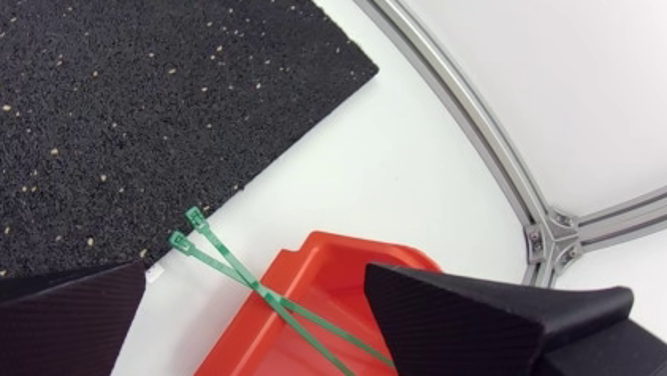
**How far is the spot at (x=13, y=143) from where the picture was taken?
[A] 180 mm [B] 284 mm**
[A]

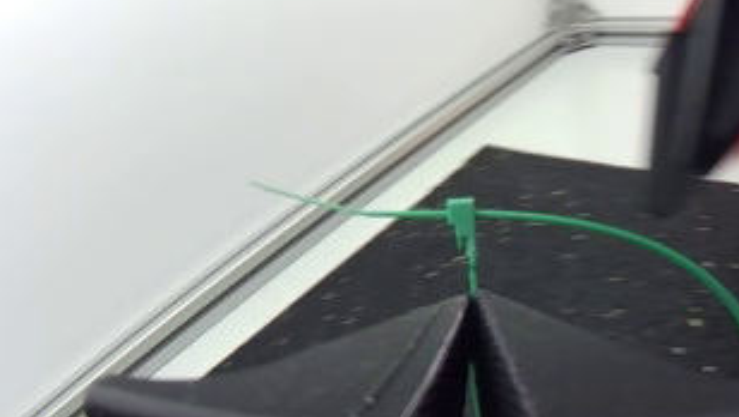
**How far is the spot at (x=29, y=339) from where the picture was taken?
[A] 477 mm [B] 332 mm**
[A]

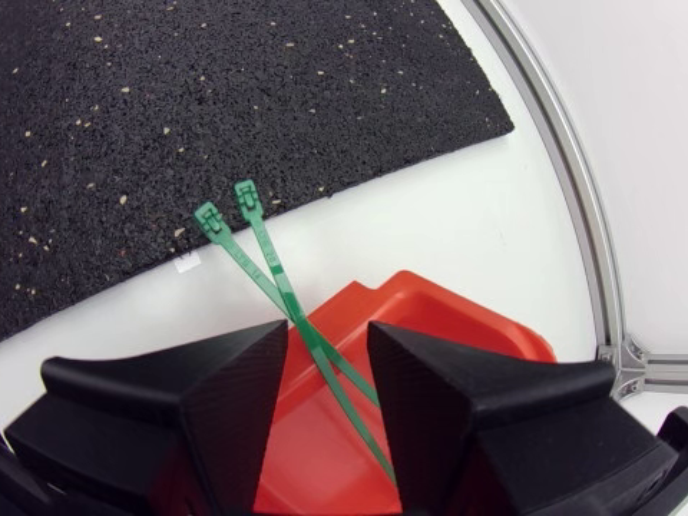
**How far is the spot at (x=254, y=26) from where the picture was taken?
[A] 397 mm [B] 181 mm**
[B]

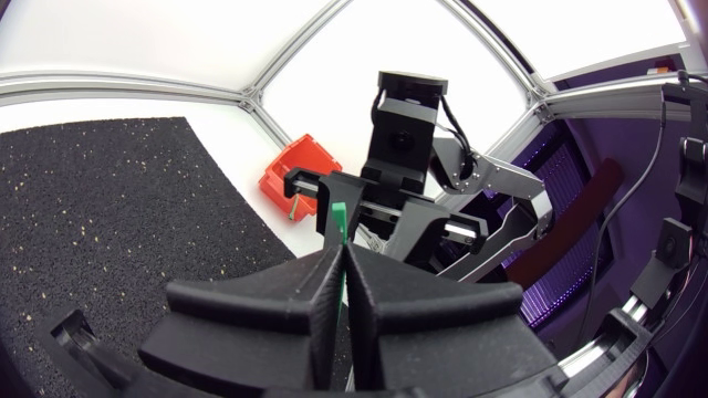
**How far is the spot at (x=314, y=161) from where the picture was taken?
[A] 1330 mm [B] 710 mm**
[B]

